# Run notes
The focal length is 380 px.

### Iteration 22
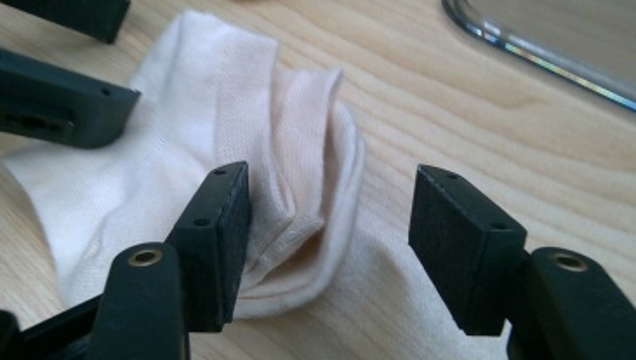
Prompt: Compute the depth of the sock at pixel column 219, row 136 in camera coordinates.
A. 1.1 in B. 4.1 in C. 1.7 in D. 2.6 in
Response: B.

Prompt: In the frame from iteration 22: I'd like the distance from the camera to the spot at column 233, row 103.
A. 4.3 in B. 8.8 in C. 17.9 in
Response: A.


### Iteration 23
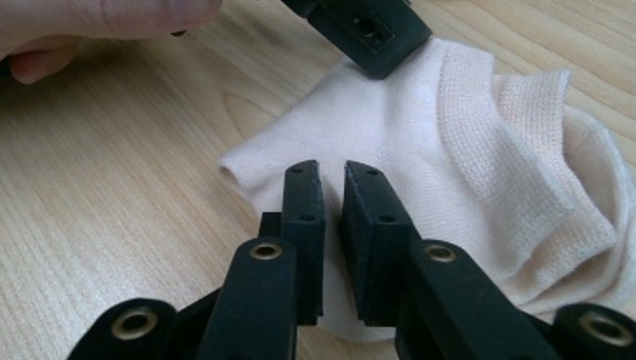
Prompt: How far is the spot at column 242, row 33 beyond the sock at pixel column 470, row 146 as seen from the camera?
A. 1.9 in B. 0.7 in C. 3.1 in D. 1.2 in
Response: A.

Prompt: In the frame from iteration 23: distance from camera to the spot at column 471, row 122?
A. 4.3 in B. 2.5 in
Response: A.


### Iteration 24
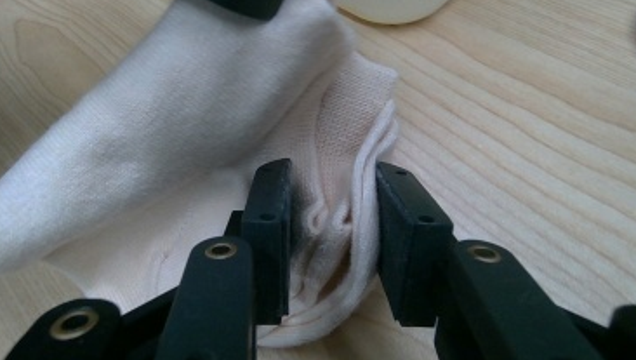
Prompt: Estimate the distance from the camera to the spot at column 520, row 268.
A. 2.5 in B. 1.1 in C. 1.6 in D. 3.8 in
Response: A.

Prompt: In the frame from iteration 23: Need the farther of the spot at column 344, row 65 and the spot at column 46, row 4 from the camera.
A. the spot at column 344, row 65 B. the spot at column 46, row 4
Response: A.

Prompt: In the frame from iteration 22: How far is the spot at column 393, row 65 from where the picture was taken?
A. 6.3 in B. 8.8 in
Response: A.

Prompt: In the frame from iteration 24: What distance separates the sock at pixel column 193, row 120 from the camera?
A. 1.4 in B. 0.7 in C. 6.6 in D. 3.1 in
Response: D.

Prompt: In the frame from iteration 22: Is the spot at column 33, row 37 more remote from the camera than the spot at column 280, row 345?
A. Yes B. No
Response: A.

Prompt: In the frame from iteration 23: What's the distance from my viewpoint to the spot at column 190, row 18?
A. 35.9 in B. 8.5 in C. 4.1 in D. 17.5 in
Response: C.

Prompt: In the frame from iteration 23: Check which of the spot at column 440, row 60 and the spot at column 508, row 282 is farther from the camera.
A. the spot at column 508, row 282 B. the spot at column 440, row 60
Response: B.

